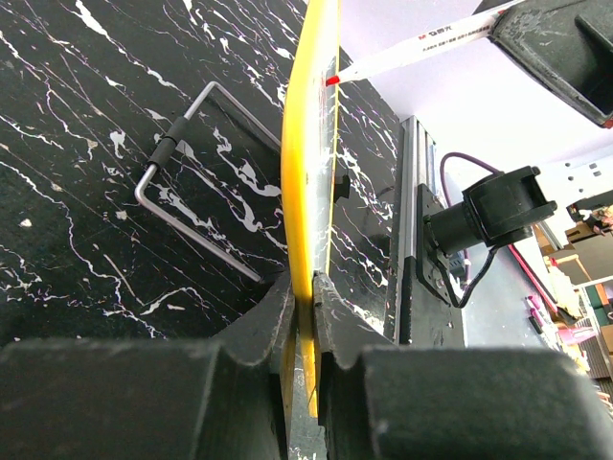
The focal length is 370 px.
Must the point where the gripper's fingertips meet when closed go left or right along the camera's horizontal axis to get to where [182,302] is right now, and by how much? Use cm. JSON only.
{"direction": "left", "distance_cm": 7.6}

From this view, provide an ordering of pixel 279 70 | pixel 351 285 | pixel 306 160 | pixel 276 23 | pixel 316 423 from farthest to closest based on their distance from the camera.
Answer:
pixel 276 23, pixel 279 70, pixel 351 285, pixel 316 423, pixel 306 160

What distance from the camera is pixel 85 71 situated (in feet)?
0.808

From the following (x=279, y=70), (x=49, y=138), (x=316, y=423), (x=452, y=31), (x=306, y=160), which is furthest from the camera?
(x=279, y=70)

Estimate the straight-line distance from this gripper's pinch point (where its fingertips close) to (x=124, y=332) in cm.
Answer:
11.4

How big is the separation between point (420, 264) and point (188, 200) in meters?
0.314

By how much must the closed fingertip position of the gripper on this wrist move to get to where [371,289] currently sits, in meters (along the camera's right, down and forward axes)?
(0.068, 0.039, 0.239)

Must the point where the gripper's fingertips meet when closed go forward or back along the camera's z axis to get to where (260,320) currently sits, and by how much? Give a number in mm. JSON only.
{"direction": "back", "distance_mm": 54}

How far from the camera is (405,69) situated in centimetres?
68.0

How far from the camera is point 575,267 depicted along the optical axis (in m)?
3.595

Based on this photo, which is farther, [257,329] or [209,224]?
[209,224]

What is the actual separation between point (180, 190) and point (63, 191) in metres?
0.075

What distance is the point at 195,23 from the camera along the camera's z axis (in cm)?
35.5

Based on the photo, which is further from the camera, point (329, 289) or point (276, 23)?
point (276, 23)

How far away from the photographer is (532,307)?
794mm

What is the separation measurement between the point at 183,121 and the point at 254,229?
0.100 metres

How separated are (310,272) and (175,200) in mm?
176

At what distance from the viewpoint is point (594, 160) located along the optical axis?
445 mm

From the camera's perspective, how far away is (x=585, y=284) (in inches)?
140.34

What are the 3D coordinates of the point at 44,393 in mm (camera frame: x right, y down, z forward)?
(-22, 14, 32)

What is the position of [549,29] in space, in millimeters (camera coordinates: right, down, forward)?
(105, -89, 161)

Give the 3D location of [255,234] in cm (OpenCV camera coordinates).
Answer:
(-4.2, 0.1, 30.1)

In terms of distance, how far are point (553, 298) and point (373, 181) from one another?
0.711 meters

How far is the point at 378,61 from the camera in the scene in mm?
168

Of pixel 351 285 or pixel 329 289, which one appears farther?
pixel 351 285

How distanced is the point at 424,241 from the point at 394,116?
274mm

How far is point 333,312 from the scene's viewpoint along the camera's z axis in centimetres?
10.1
